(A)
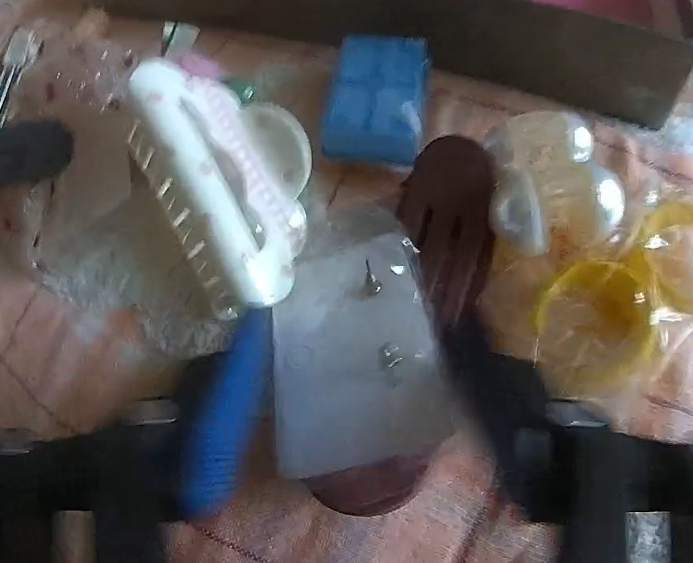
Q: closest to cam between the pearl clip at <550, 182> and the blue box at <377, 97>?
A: The pearl clip is in front.
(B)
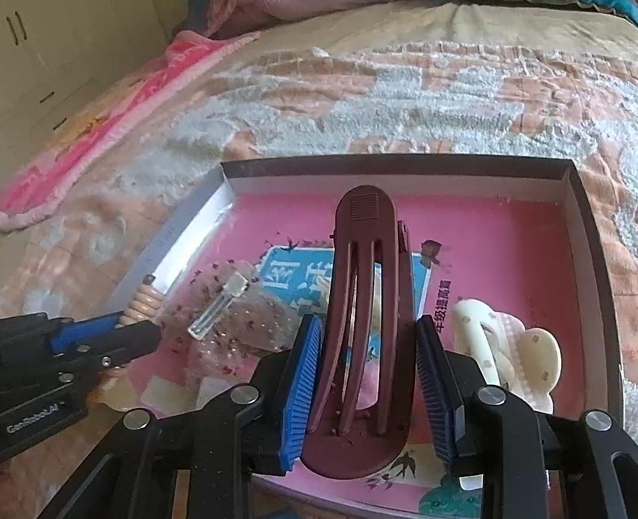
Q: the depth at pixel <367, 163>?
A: 10.7 in or so.
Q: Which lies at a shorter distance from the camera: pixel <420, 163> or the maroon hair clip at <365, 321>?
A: The maroon hair clip at <365, 321> is nearer the lens.
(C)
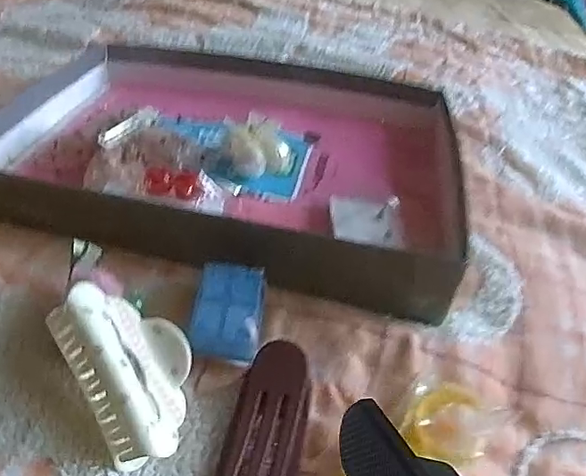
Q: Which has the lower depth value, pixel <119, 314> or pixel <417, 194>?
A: I'd say pixel <119, 314>.
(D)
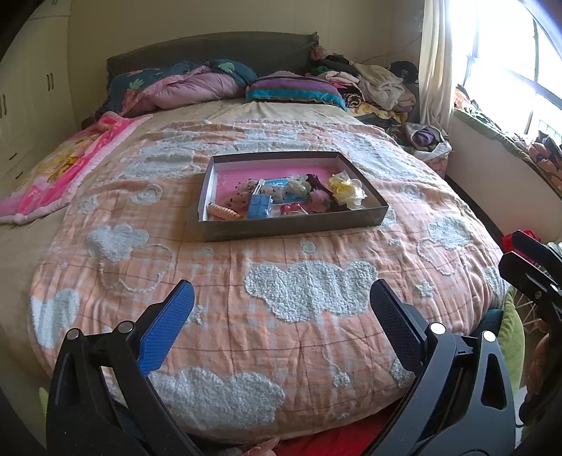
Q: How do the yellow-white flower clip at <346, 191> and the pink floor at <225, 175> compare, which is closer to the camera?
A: Pretty sure it's the yellow-white flower clip.
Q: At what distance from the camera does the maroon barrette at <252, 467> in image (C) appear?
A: Depth: 7.9 in.
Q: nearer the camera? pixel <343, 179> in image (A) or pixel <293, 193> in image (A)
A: Closer: pixel <293, 193> in image (A)
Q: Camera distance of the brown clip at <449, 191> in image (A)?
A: Approximately 5.3 in.
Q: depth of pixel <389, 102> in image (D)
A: About 56.4 in from the camera.
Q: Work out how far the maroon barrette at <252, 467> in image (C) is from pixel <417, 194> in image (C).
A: ~8.7 in
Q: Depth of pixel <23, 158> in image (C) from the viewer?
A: 13.8 in from the camera.
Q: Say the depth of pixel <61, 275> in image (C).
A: It's roughly 10.4 in from the lens.
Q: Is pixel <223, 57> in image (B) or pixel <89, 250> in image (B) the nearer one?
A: Pixel <89, 250> in image (B) is the nearer one.
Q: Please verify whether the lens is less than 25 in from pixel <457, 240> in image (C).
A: yes
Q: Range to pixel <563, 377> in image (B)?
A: It's about 5.7 in away.
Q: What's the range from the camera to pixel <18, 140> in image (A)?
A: It's 4.6 in away.
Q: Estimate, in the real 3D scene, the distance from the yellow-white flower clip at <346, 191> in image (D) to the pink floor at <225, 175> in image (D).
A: It comes to 10.1 in.
